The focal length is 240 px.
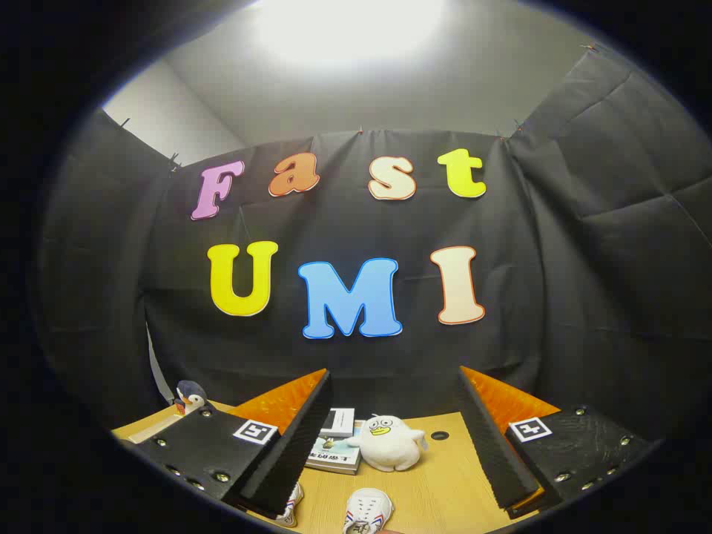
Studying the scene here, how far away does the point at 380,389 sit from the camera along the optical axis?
784 mm

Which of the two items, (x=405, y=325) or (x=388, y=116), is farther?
(x=388, y=116)

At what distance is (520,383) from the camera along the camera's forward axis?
620 mm

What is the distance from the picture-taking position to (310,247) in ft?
3.057

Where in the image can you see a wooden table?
(442, 481)

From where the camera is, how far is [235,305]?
36.14 inches

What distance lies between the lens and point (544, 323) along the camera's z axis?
63.9cm

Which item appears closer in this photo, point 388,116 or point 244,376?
point 244,376

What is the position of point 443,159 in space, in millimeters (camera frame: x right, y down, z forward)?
(366, -550, 928)

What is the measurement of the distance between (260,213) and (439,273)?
800mm

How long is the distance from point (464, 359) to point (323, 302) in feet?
1.860

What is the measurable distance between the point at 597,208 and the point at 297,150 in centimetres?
126.4

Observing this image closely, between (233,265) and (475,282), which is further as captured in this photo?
(233,265)

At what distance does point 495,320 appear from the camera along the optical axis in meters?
0.747

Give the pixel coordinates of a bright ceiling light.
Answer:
(351,30)

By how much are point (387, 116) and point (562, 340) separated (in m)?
2.035

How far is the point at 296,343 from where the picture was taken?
86.0 cm

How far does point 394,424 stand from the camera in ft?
1.499

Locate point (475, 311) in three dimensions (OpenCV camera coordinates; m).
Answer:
(0.418, 0.181, 0.770)
